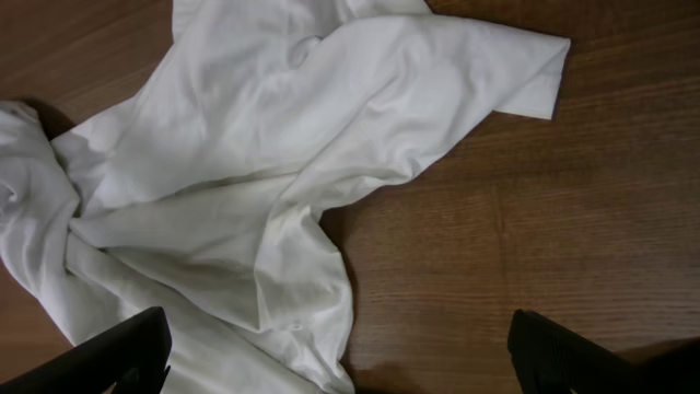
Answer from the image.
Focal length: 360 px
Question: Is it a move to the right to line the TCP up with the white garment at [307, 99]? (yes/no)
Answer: No.

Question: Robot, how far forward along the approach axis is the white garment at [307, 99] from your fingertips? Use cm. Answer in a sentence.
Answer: Along the tool axis, the white garment at [307, 99] sits beyond the tool tip by 18.2 cm.

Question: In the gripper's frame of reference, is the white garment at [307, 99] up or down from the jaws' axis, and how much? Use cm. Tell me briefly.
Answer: Move 3.0 cm up.

